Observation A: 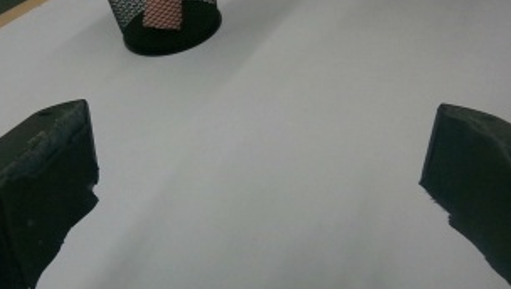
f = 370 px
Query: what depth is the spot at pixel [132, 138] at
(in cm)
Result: 21.1 centimetres.
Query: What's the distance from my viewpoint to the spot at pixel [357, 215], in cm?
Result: 15.8 centimetres.
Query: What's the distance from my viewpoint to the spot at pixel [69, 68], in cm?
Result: 27.9 centimetres.
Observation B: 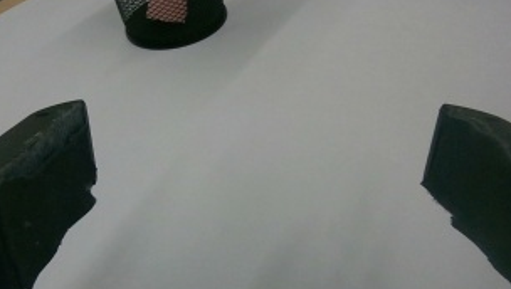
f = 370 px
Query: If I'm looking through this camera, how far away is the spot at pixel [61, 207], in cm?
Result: 7.5 centimetres.
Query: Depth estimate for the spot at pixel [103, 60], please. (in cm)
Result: 26.5 centimetres.
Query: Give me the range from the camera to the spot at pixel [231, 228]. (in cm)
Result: 15.6 centimetres.
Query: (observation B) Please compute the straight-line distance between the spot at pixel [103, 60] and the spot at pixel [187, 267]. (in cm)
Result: 18.6 centimetres.
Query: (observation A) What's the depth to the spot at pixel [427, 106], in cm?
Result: 20.0 centimetres.
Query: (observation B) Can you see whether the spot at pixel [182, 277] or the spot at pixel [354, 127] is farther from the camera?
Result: The spot at pixel [354, 127].
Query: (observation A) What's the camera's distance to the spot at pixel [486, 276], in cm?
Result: 13.5 centimetres.
